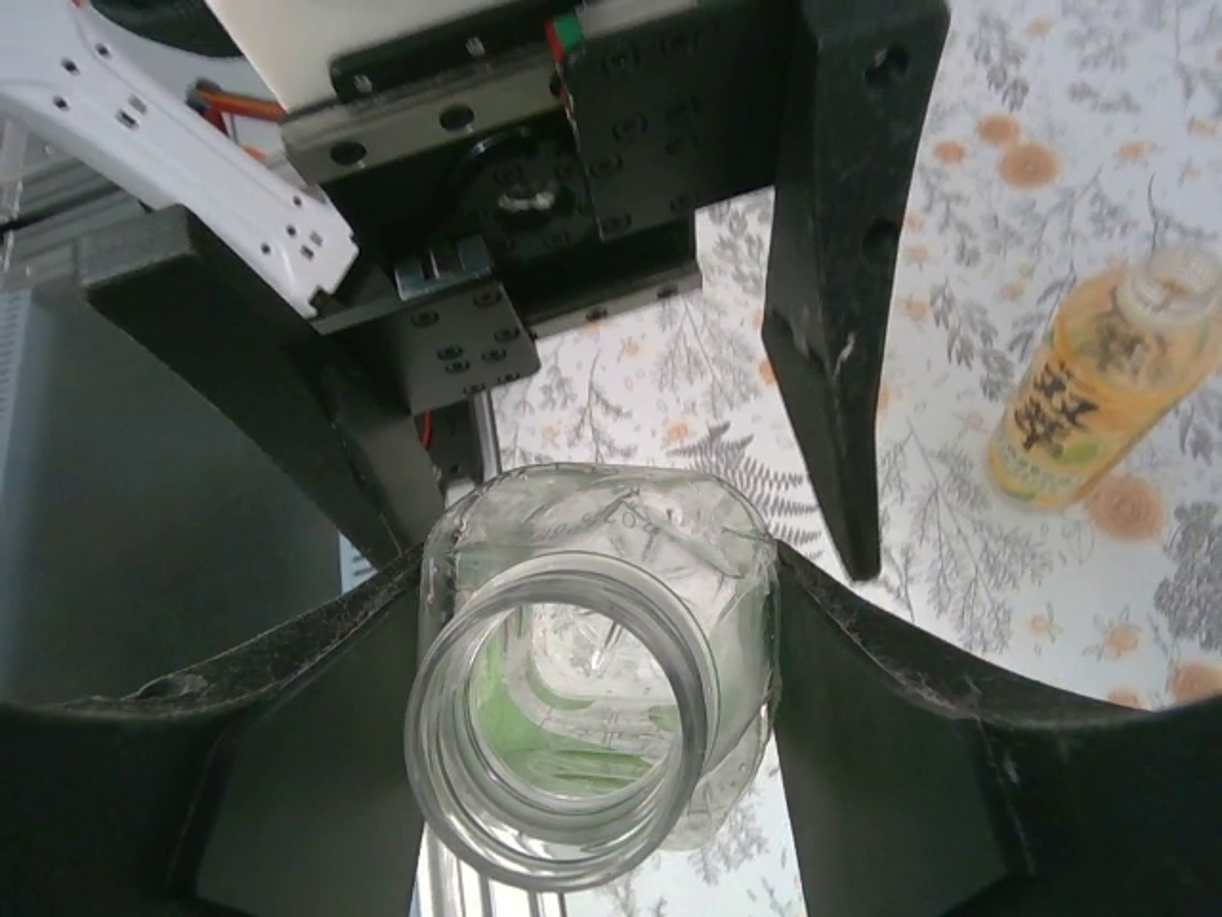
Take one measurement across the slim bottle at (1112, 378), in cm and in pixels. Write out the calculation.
Actual span ≈ 6.3 cm
Edges: (1056, 319), (1156, 423)
Span in pixels = sqrt((1156 - 1056)^2 + (423 - 319)^2) = 144 px
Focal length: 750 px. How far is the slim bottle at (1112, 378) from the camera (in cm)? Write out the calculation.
Distance = focal length * actual span / span in pixels = 750 * 6.3 / 144 = 32.8 cm
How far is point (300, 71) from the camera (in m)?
0.124
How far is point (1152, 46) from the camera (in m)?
0.557
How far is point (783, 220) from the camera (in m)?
0.152
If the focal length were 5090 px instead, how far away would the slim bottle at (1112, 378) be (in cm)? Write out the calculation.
Distance = focal length * actual span / span in pixels = 5090 * 6.3 / 144 = 222.7 cm
